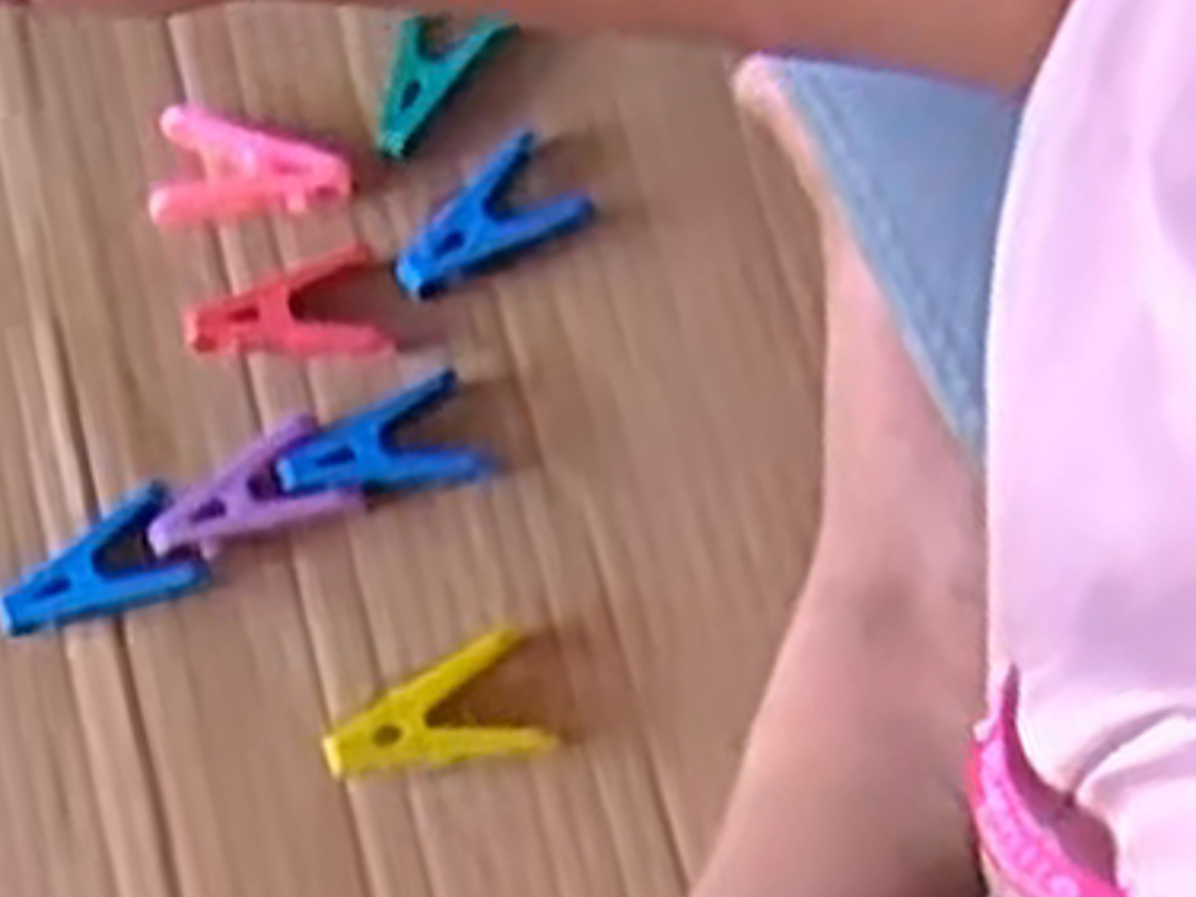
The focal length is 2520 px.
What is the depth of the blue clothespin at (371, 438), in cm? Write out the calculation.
Endpoints: (274, 472), (453, 397)
Real span: about 5.2 cm
Span in pixels = sqrt((453 - 274)^2 + (472 - 397)^2) = 194 px
Depth = focal length * real span / span in pixels = 2520 * 5.2 / 194 = 67.5 cm
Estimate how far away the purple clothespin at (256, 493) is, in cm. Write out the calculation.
Endpoints: (146, 535), (319, 434)
Real span: about 5.3 cm
Span in pixels = sqrt((319 - 146)^2 + (535 - 434)^2) = 200 px
Depth = focal length * real span / span in pixels = 2520 * 5.3 / 200 = 66.8 cm
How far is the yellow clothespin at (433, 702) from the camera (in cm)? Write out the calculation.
Endpoints: (337, 778), (540, 724)
Real span: about 5.4 cm
Span in pixels = sqrt((540 - 337)^2 + (778 - 724)^2) = 210 px
Depth = focal length * real span / span in pixels = 2520 * 5.4 / 210 = 64.8 cm
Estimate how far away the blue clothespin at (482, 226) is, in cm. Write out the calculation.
Endpoints: (393, 274), (542, 150)
Real span: about 5.4 cm
Span in pixels = sqrt((542 - 393)^2 + (274 - 150)^2) = 194 px
Depth = focal length * real span / span in pixels = 2520 * 5.4 / 194 = 70.1 cm
